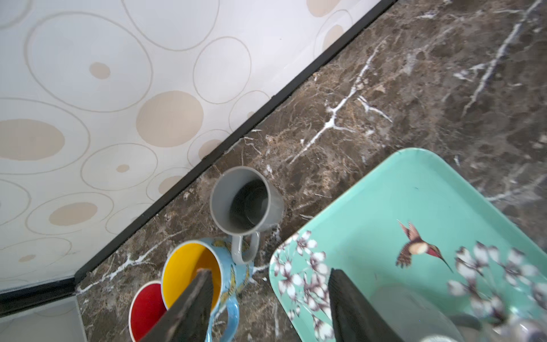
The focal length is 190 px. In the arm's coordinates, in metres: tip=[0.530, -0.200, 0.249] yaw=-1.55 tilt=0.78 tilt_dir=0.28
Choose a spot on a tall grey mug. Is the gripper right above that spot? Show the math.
Tall grey mug: at (238, 193)
Going straight down, the gripper lands at: (307, 244)
Gap right in the picture ~ -0.094 m
Gap up in the picture ~ 0.072 m
Picture right, in the arm's axes = (cos(yaw), sin(yaw)) = (cos(-1.55), sin(-1.55)) = (0.021, -1.000)
Picture up, in the arm's axes = (-sin(yaw), cos(yaw)) = (1.000, 0.021)
Move = gap right * picture right + gap up * picture up = -0.094 * (0.021, -1.000) + 0.072 * (1.000, 0.021) = (0.070, 0.096) m
Goal = tip + move = (0.530, -0.200) + (0.070, 0.096) = (0.600, -0.104) m
Distance to move = sqrt(0.070**2 + 0.096**2) = 0.119 m
Lined up (within 0.02 m)? 0.119 >= 0.02, so no
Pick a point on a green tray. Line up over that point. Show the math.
Green tray: at (354, 239)
Going straight down, the gripper lands at: (307, 244)
Gap right in the picture ~ 0.072 m
Gap up in the picture ~ 0.008 m
Picture right, in the arm's axes = (cos(yaw), sin(yaw)) = (cos(-1.55), sin(-1.55)) = (0.021, -1.000)
Picture up, in the arm's axes = (-sin(yaw), cos(yaw)) = (1.000, 0.021)
Move = gap right * picture right + gap up * picture up = 0.072 * (0.021, -1.000) + 0.008 * (1.000, 0.021) = (0.010, -0.072) m
Goal = tip + move = (0.530, -0.200) + (0.010, -0.072) = (0.540, -0.272) m
Distance to move = sqrt(0.010**2 + (-0.072)**2) = 0.073 m
Already lined up (within 0.02 m)? 0.073 >= 0.02, so no
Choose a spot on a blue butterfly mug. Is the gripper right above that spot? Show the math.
Blue butterfly mug: at (191, 253)
Going straight down, the gripper lands at: (307, 244)
Gap right in the picture ~ -0.144 m
Gap up in the picture ~ -0.006 m
Picture right, in the arm's axes = (cos(yaw), sin(yaw)) = (cos(-1.55), sin(-1.55)) = (0.021, -1.000)
Picture up, in the arm's axes = (-sin(yaw), cos(yaw)) = (1.000, 0.021)
Move = gap right * picture right + gap up * picture up = -0.144 * (0.021, -1.000) + (-0.006) * (1.000, 0.021) = (-0.009, 0.144) m
Goal = tip + move = (0.530, -0.200) + (-0.009, 0.144) = (0.521, -0.056) m
Distance to move = sqrt((-0.009)**2 + 0.144**2) = 0.144 m
Lined up (within 0.02 m)? 0.144 >= 0.02, so no
